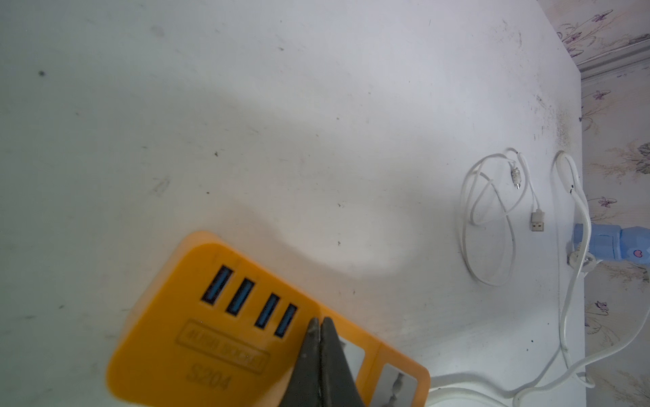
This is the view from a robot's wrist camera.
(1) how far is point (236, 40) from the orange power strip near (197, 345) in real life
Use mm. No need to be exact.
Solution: About 122 millimeters, straight-line.
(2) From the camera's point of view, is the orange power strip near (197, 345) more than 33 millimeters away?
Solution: Yes
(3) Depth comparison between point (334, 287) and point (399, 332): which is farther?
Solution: Point (399, 332), I'd say.
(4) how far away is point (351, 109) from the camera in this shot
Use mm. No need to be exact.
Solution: I'd estimate 145 millimeters.
